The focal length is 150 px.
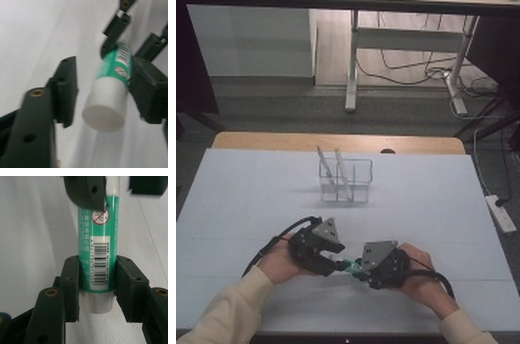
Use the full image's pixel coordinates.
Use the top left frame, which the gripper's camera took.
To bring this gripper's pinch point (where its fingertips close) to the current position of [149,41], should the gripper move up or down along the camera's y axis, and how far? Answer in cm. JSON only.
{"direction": "up", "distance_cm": 3.1}

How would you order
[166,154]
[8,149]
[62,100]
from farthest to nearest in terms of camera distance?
1. [166,154]
2. [62,100]
3. [8,149]

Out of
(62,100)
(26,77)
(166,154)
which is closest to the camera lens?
(62,100)

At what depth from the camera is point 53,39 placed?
0.183 meters

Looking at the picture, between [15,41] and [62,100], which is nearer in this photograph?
[62,100]

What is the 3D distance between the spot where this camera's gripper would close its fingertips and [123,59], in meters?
0.032

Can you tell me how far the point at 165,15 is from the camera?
19.7 centimetres

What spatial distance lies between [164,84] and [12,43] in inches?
6.66

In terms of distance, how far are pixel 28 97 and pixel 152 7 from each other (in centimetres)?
20.7

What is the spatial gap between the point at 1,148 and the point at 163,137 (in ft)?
0.475

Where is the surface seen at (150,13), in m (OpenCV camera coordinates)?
(0.090, -0.095, 0.198)

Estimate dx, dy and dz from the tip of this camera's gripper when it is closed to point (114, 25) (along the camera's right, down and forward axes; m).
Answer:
(0.013, -0.043, 0.014)

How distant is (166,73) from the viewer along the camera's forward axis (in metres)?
0.170

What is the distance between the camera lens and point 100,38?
18.5 centimetres

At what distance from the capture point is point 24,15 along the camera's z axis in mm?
194

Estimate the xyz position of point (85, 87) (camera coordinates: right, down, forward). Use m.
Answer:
(0.002, 0.004, 0.165)

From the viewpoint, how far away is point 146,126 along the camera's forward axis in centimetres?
15.2

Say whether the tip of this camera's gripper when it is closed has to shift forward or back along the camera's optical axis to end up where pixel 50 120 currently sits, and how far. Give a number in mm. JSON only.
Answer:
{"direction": "back", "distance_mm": 44}

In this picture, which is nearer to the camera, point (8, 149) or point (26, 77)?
point (8, 149)

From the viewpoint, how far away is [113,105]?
91 millimetres

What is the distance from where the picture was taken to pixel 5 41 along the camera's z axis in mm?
182

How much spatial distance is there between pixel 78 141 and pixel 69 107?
7.6 cm

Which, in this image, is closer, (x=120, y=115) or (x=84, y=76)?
(x=120, y=115)

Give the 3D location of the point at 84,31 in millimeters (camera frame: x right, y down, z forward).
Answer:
(1, -64, 187)

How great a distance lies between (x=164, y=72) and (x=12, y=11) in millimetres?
200

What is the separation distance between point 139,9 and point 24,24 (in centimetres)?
15.0

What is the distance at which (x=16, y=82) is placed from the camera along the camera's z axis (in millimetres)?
167
